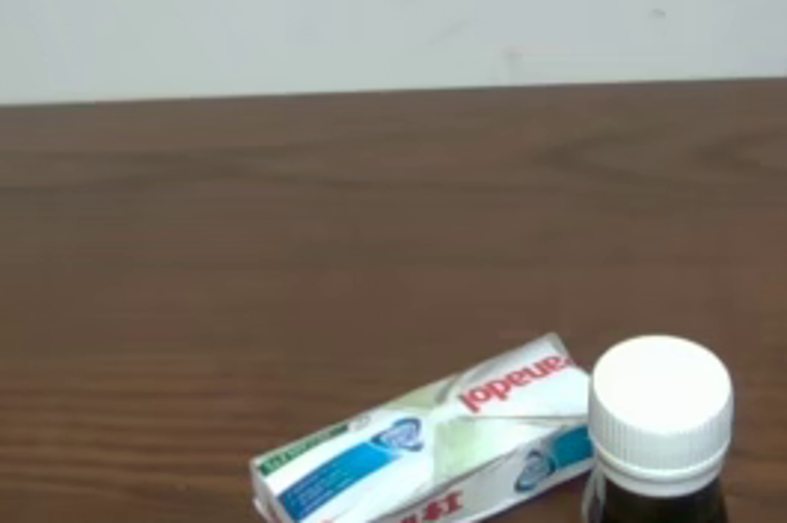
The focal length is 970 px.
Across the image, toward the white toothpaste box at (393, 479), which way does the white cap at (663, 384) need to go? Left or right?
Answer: left
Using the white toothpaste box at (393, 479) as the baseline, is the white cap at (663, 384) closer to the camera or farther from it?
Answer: closer
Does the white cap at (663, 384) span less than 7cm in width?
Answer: yes
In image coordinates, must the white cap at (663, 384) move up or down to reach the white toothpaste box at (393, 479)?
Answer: down
